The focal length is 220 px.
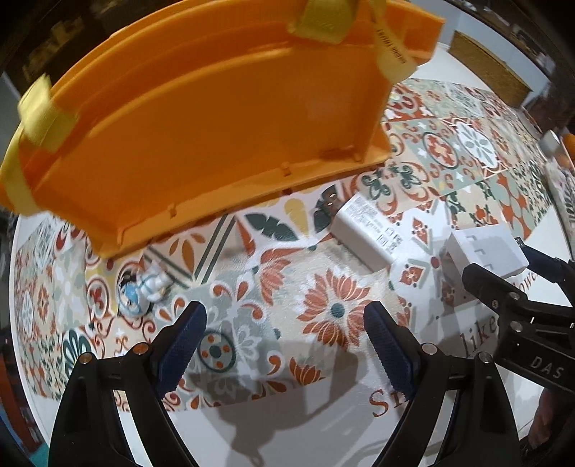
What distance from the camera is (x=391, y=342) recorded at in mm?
79

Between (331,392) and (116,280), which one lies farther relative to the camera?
(116,280)

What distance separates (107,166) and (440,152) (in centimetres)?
29.4

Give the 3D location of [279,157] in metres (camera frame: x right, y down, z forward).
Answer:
(-0.004, -0.063, 0.151)

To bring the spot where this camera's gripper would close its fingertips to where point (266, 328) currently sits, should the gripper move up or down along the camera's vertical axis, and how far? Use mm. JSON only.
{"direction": "down", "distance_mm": 23}

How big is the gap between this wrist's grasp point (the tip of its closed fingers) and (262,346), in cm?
4.0

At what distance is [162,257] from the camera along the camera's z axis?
0.538ft

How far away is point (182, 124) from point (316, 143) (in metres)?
0.094

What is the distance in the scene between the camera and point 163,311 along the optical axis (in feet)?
0.494

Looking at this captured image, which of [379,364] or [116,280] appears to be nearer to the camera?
[379,364]

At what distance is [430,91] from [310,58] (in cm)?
30.9

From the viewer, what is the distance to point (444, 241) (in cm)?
15.5

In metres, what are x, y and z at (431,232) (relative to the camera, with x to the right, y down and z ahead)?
(0.124, -0.010, 0.158)

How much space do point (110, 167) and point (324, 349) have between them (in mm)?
175

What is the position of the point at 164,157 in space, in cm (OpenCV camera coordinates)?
(-6.9, -5.0, 10.6)

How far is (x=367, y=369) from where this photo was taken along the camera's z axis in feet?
0.429

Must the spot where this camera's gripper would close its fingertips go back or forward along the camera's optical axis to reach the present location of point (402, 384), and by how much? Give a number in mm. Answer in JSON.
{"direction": "back", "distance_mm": 68}

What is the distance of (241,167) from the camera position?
5.82 inches

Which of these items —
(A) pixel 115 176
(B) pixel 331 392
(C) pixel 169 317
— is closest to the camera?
(A) pixel 115 176

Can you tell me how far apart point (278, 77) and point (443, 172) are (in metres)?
0.193

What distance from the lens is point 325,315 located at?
0.475 ft

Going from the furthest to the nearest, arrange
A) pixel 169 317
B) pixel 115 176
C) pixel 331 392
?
pixel 169 317
pixel 331 392
pixel 115 176

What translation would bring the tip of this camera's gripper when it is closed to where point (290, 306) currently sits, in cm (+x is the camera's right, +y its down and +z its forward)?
(0.4, 0.8, 1.8)

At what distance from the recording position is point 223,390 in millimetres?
131

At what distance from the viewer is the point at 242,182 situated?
0.161 metres

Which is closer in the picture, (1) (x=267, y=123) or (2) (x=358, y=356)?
(1) (x=267, y=123)

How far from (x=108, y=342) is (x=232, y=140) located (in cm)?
20.5
